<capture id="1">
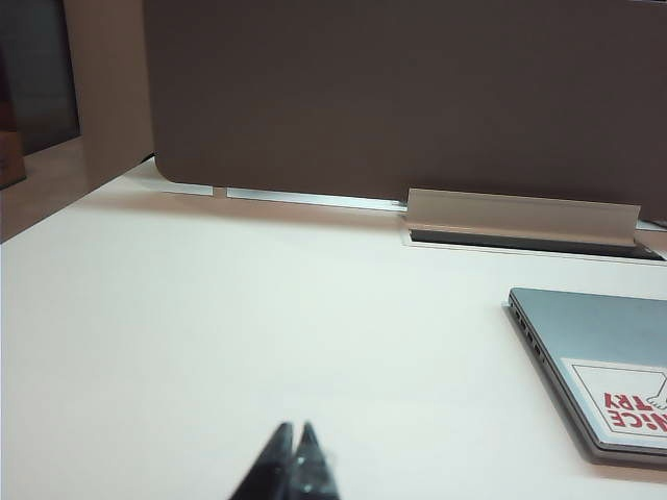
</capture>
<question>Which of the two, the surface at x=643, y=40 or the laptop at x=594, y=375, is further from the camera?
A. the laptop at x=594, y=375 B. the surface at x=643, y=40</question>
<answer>B</answer>
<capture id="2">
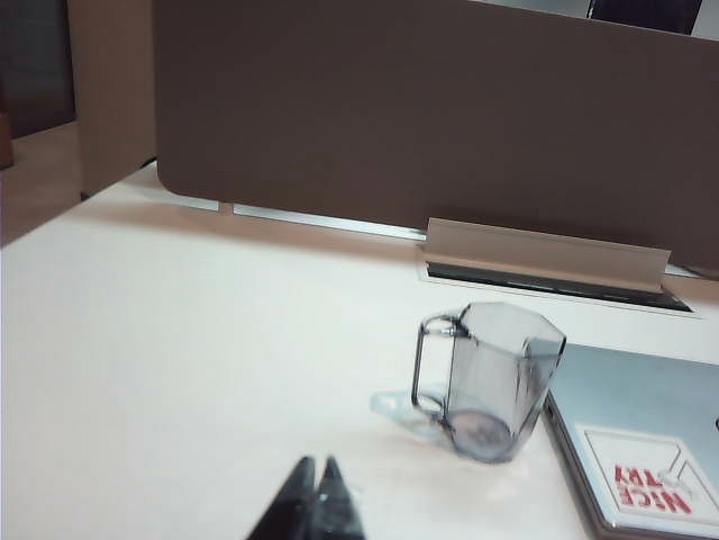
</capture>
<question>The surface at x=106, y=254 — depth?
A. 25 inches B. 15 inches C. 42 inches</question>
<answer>A</answer>
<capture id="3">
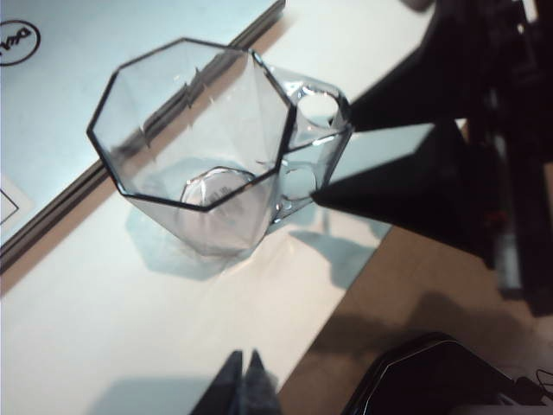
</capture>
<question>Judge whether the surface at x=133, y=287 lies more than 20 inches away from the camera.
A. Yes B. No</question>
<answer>B</answer>
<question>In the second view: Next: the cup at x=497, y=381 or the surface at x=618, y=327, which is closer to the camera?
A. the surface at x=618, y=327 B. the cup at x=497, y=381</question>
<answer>B</answer>
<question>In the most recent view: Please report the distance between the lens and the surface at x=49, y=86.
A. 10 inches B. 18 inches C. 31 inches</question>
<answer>A</answer>
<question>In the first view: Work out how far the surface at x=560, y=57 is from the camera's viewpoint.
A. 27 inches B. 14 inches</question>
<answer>A</answer>
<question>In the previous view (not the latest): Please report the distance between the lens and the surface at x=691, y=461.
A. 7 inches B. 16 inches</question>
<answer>B</answer>
